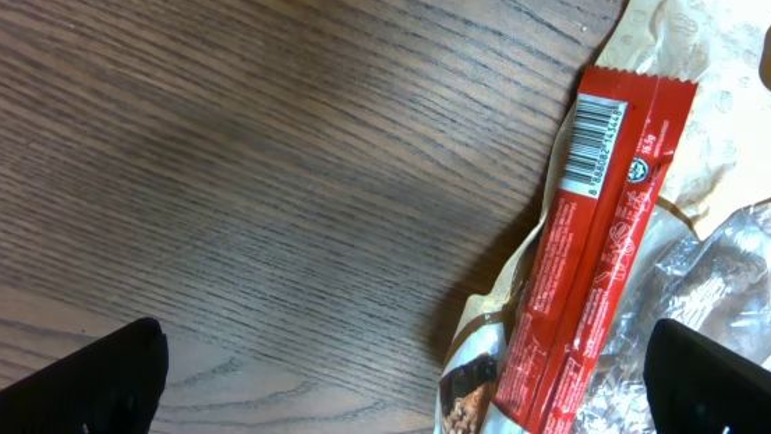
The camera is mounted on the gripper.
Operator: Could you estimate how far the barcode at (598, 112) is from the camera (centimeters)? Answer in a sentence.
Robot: The z-distance from the camera to the barcode at (598, 112) is 14.8 centimeters.
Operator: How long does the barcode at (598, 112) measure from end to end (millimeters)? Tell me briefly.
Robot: The estimated length of the barcode at (598, 112) is 32 millimeters.
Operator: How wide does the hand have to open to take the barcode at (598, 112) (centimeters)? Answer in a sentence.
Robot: The span of the barcode at (598, 112) from edge to edge is 1.3 centimeters.
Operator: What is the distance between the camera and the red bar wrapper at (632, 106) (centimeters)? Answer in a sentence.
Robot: The red bar wrapper at (632, 106) sits 14.4 centimeters from the camera.
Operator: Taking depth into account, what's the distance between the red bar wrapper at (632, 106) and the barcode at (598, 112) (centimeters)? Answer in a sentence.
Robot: Measured in 3D, the distance from the red bar wrapper at (632, 106) to the barcode at (598, 112) is 1.0 centimeters.
